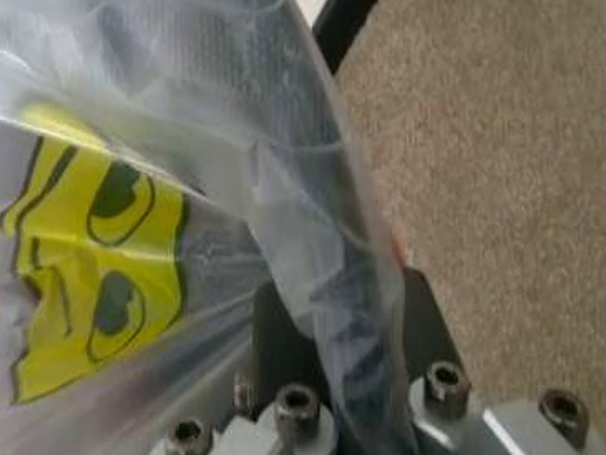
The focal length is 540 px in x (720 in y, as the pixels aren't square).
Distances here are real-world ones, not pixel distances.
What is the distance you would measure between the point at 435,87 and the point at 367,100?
0.075 m

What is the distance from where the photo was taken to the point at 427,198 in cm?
49.4

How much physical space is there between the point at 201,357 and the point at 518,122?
377 millimetres

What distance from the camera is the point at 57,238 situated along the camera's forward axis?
0.142 metres

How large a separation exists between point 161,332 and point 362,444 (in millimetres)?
68

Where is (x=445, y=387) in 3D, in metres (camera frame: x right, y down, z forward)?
(0.024, 0.020, 0.091)

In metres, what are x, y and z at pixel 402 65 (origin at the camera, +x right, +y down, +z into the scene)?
(0.094, -0.115, 0.525)

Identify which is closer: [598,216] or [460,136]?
[598,216]

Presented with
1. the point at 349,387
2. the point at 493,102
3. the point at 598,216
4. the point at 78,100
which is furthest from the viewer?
the point at 493,102

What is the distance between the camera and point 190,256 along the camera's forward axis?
0.138 metres

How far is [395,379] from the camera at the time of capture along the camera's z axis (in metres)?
0.093

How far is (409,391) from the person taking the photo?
0.310 ft

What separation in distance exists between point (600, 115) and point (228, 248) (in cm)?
36.2

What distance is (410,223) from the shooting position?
0.501 metres

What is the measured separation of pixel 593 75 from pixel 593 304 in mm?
126

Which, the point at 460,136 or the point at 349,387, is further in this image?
the point at 460,136

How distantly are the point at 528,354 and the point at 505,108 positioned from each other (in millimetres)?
150

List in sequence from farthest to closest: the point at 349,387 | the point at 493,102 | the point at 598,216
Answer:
the point at 493,102
the point at 598,216
the point at 349,387

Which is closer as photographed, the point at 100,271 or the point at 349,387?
the point at 349,387

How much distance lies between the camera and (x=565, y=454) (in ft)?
0.243

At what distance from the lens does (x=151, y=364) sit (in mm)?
140

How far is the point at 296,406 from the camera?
0.297ft

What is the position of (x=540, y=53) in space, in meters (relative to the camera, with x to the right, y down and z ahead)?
(0.186, -0.102, 0.439)
